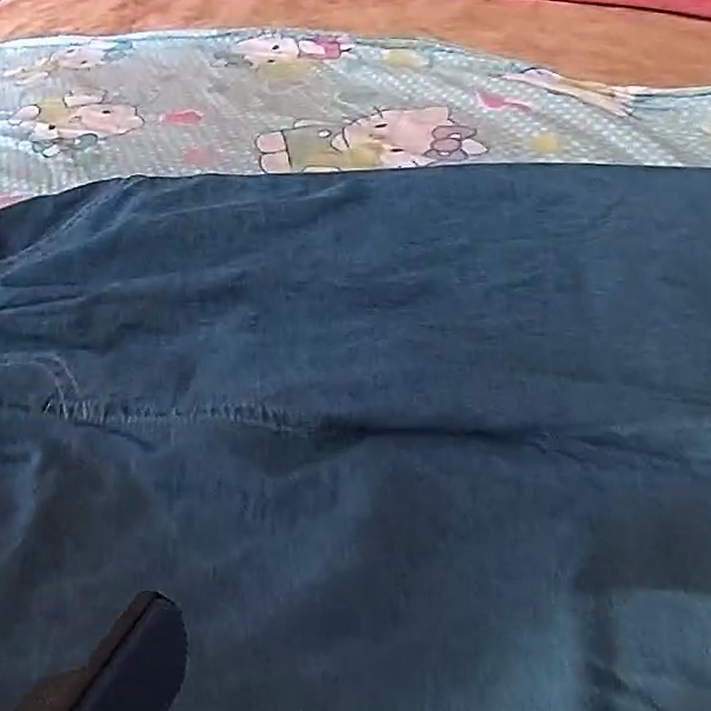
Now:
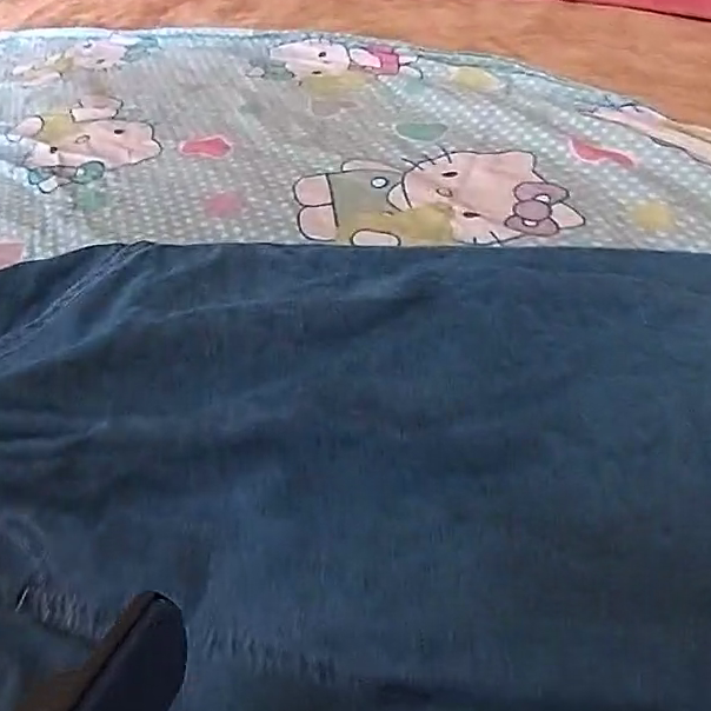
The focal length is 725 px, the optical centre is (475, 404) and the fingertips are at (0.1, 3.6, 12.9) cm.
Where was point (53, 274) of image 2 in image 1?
[65, 203]
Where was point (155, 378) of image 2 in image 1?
[151, 259]
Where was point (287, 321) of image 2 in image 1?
[253, 216]
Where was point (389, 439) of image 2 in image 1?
[328, 285]
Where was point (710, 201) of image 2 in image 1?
[594, 133]
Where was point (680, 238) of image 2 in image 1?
[566, 156]
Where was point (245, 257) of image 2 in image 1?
[219, 181]
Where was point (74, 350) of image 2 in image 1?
[88, 242]
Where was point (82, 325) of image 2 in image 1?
[93, 229]
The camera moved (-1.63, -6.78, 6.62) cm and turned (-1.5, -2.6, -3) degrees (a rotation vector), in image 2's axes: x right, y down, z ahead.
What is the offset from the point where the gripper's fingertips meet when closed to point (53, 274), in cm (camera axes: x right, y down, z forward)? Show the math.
In image 1: (65, 203)
Lens distortion: too large to triangulate
Estimated depth ≈ 25.5 cm
Right of the camera ≈ -17.2 cm
Down from the camera ≈ -5.3 cm
From the fingertips = (right, down, depth) − fingertips = (-17.2, -5.3, 25.5) − (0.1, 3.6, 12.9) = (-17.3, -8.9, 12.6) cm
Between the fingers? no
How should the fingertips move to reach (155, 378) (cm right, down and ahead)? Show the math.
In image 1: (151, 259)
Lens distortion: too large to triangulate
Estimated depth ≈ 21.9 cm
Right of the camera ≈ -10.4 cm
Down from the camera ≈ -0.8 cm
From the fingertips = (right, down, depth) − fingertips = (-10.4, -0.8, 21.9) − (0.1, 3.6, 12.9) = (-10.5, -4.4, 9.0) cm
Between the fingers? no
